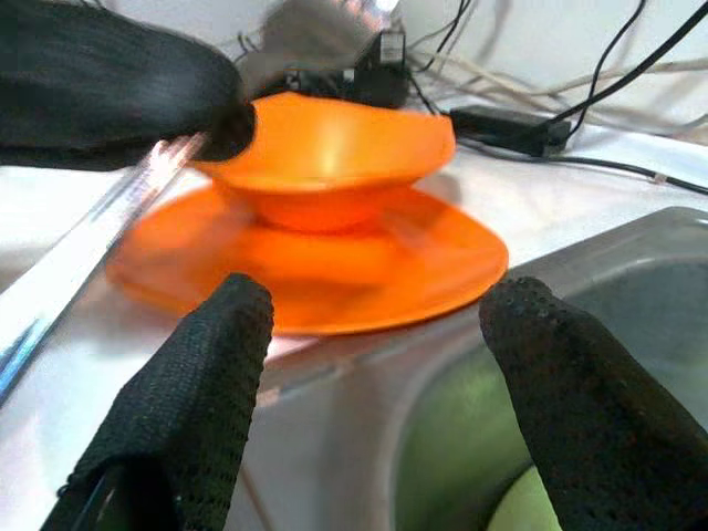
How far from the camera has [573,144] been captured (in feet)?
1.60

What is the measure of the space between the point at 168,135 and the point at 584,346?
0.09 metres

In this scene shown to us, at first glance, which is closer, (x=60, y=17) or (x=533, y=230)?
(x=60, y=17)

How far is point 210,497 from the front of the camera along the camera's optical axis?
63 millimetres

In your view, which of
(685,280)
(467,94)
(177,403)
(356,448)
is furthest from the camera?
(467,94)

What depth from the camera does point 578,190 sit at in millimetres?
403

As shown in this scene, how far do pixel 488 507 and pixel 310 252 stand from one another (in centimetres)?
20.4

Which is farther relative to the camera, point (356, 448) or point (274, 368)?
point (274, 368)

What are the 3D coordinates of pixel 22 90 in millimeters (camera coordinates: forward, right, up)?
(86, -65, 33)

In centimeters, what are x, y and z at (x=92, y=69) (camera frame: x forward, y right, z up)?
(8.8, -5.2, 3.8)

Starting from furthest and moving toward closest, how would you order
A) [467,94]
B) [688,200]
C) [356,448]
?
1. [467,94]
2. [688,200]
3. [356,448]

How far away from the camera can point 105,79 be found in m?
0.09

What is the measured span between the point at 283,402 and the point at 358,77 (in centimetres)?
54.5

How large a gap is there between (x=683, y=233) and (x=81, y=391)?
0.40 meters

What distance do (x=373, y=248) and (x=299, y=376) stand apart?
0.12 m

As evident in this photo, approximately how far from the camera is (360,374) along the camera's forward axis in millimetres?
193

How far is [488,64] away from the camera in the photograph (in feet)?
1.90

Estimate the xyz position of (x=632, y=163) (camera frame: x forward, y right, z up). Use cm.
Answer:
(43.9, 28.0, 9.6)

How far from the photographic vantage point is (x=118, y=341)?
0.697ft

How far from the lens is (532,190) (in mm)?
402

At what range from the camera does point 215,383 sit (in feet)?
0.22

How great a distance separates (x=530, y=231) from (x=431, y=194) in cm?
9.0
